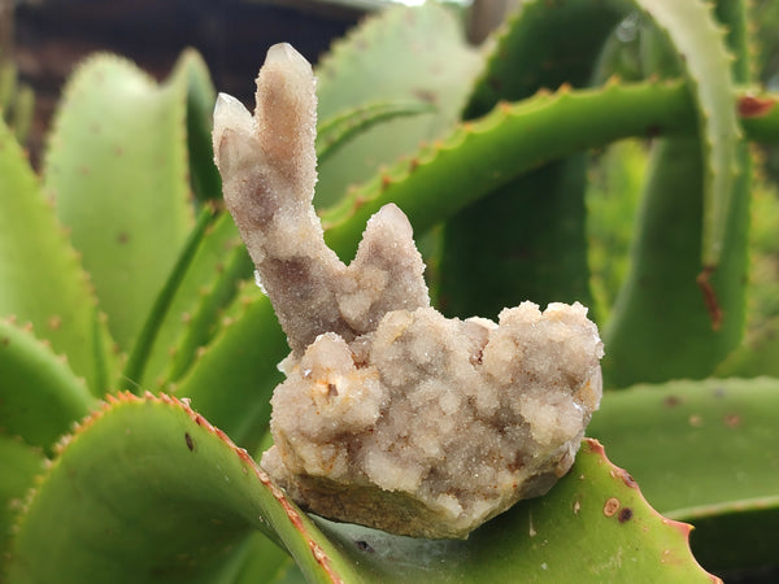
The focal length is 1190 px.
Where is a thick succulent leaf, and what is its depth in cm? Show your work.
Pixel: (506, 152)
Edge pixels: (325, 222), (683, 87)
Size in the image = √((683 - 325)² + (222 - 87)²) = 383 px
True size ≈ 12.3 cm
Distance from the camera = focal length · true size / size in the image = 1190 · 12.3 / 383 = 38.2 cm
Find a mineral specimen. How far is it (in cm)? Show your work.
Pixel: (392, 352)
Edge pixels: (217, 107), (505, 508)
Size in the image = √((505 - 217)² + (508 - 107)²) = 494 px
True size ≈ 11.1 cm
Distance from the camera = focal length · true size / size in the image = 1190 · 11.1 / 494 = 26.7 cm
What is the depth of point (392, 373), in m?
0.266
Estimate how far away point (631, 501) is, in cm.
27.1
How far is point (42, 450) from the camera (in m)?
0.401
